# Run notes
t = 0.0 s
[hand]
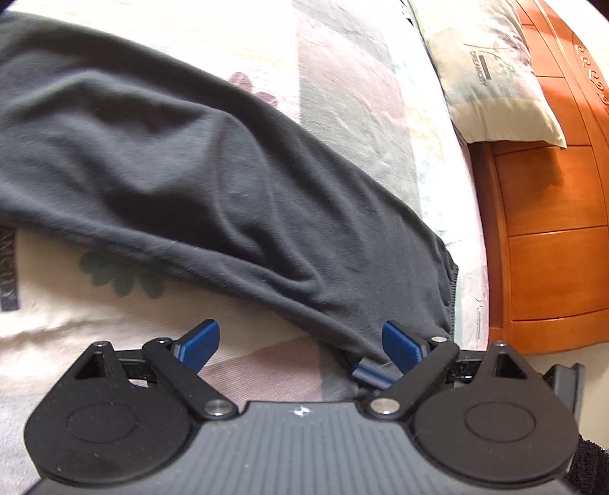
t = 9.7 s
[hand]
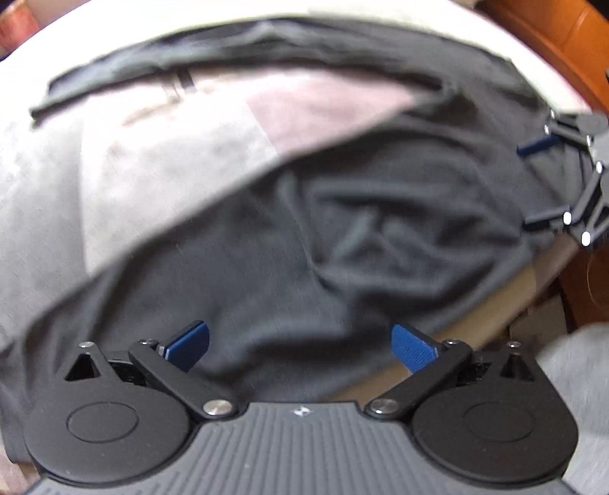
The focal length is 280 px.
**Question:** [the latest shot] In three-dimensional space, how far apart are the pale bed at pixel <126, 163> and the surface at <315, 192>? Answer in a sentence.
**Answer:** The pale bed at pixel <126, 163> and the surface at <315, 192> are 18.3 cm apart.

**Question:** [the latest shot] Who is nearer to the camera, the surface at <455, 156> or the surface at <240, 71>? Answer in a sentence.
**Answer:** Between the surface at <455, 156> and the surface at <240, 71>, the lens is nearest to the surface at <455, 156>.

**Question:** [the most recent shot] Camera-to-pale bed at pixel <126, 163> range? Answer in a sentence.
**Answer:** The depth of the pale bed at pixel <126, 163> is 22.5 cm.

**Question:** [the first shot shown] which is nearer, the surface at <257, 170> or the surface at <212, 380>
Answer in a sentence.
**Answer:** The nearer to the camera, of the surface at <257, 170> and the surface at <212, 380>, is the surface at <212, 380>.

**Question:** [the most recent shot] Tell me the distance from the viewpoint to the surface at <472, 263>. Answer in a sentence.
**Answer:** The camera is separated from the surface at <472, 263> by 19.8 cm.

